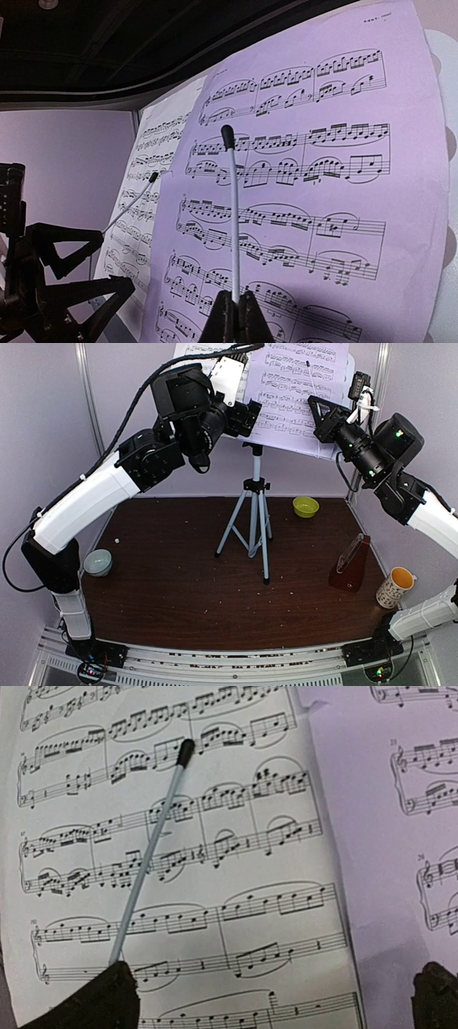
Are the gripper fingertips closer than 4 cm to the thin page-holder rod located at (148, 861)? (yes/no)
No.
